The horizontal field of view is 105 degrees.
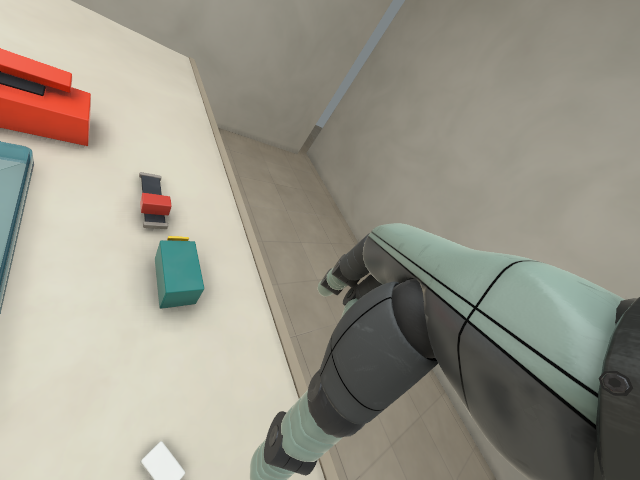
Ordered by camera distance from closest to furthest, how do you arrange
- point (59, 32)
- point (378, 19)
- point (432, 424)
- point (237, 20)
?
point (59, 32), point (432, 424), point (237, 20), point (378, 19)

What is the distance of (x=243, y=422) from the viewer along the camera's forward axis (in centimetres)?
33.2

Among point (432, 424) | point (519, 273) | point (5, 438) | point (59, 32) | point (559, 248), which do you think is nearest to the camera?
point (519, 273)

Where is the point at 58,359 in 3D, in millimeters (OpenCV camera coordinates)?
(-290, 132, 272)

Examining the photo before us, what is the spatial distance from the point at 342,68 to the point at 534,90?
4.780 ft

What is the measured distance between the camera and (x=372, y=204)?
221.4cm

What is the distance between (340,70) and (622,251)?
2.26 metres

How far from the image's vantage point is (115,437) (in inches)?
10.26

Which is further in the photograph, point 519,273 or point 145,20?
point 145,20

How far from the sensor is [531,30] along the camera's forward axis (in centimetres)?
143.5

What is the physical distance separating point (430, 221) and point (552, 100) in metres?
0.92

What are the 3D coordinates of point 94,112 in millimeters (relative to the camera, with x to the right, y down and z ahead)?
(-476, -269, 519)

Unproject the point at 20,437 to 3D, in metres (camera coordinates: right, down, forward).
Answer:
(-0.278, 0.184, 0.228)

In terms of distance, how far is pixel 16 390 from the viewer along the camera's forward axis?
0.798ft

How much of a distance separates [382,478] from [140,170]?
59.69 inches

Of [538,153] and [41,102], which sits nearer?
[41,102]

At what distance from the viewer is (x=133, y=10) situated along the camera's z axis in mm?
1431

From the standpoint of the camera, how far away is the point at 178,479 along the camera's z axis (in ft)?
0.85

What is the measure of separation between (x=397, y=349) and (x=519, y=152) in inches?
74.00

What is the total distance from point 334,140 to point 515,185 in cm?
168.3

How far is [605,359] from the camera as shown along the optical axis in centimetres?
4.6

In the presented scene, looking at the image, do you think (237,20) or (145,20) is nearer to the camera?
(145,20)

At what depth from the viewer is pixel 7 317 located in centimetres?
27.0
